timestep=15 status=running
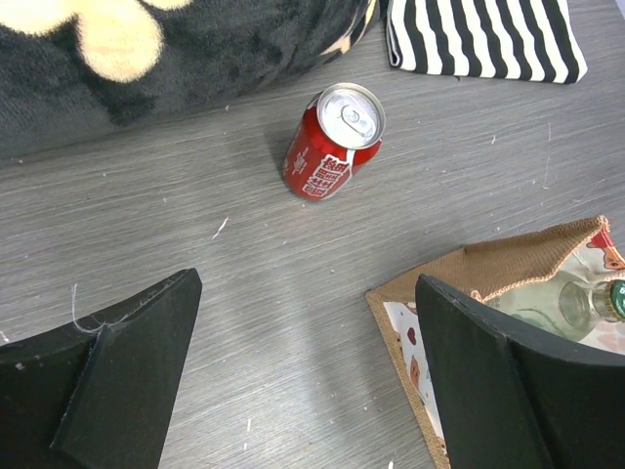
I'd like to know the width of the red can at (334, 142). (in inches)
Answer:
Around 2.4in.
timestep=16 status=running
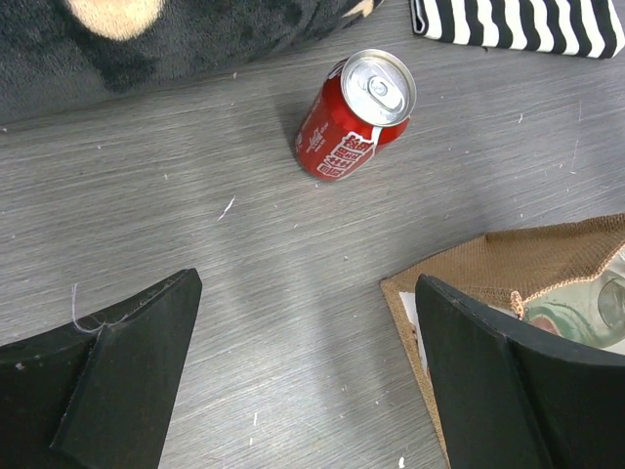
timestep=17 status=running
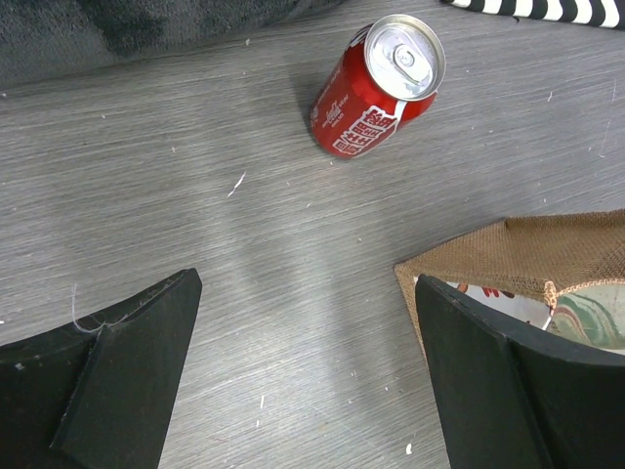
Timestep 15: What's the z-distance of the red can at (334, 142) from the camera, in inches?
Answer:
Around 10.9in.
